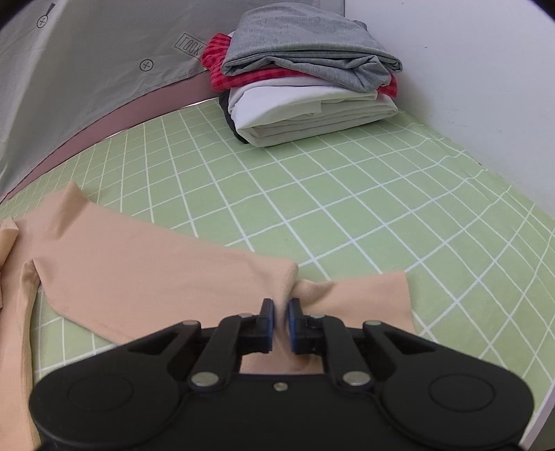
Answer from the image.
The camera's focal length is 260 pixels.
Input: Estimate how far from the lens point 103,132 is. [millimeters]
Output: approximately 406 mm
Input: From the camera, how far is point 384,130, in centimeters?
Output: approximately 34.7 cm
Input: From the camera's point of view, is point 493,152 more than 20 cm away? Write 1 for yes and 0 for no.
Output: 1
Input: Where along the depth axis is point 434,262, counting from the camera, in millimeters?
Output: approximately 189 mm
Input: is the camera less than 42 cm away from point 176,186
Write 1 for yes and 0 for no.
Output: 1
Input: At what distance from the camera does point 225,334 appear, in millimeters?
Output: approximately 78 mm
